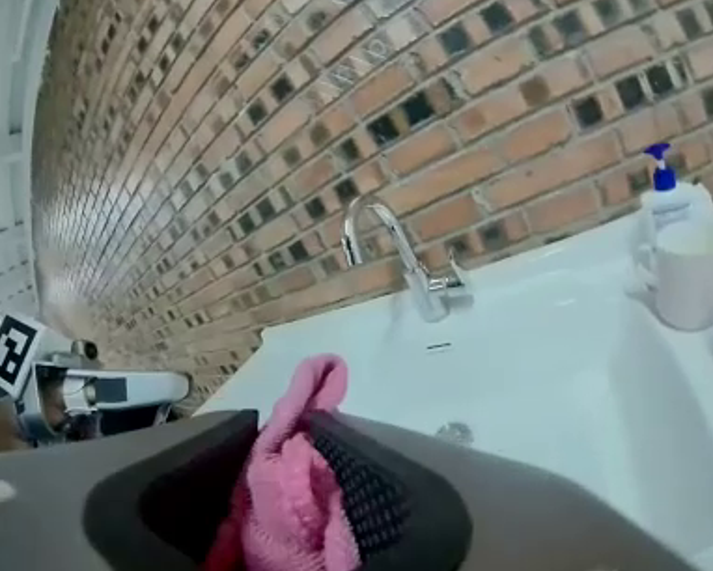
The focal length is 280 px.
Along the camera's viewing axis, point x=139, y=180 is 28 in out.
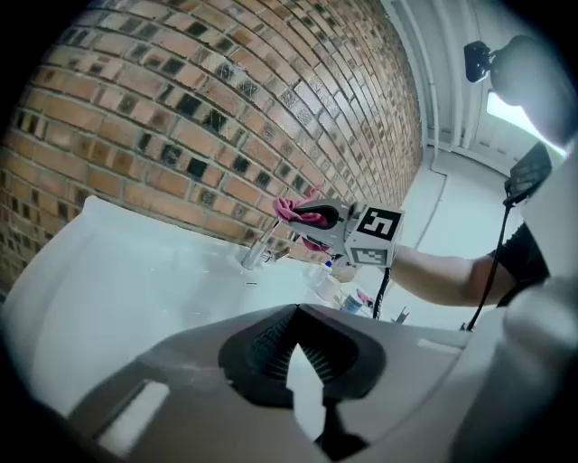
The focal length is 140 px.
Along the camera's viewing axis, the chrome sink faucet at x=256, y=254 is 17 in out.
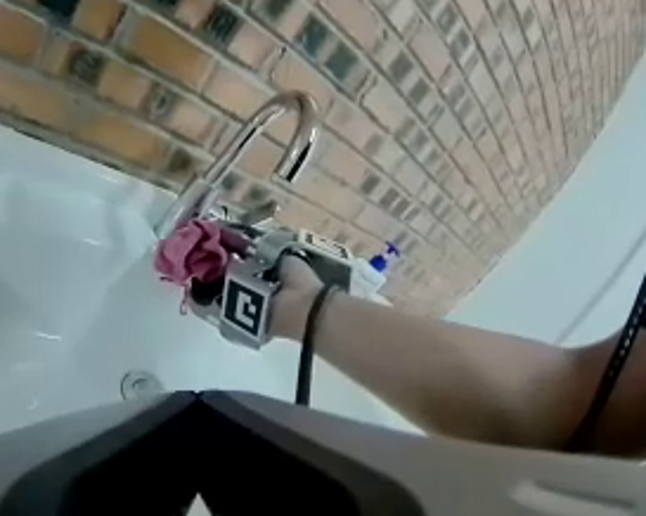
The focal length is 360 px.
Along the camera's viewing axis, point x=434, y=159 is 31 in out.
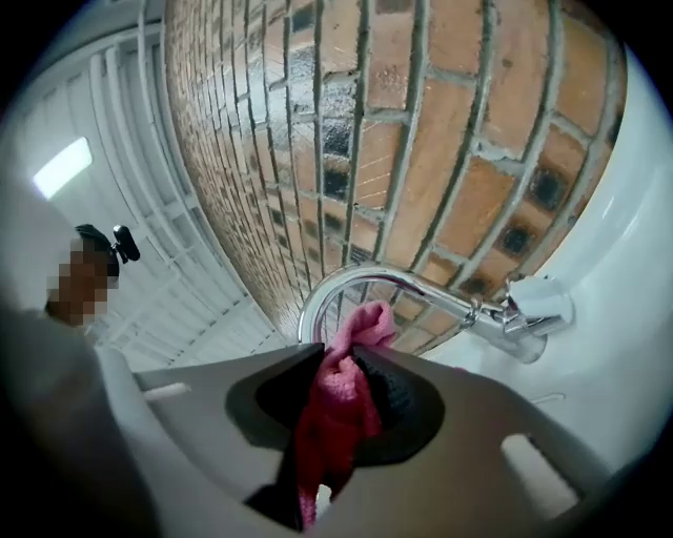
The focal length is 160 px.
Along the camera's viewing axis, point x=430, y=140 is 5 in out.
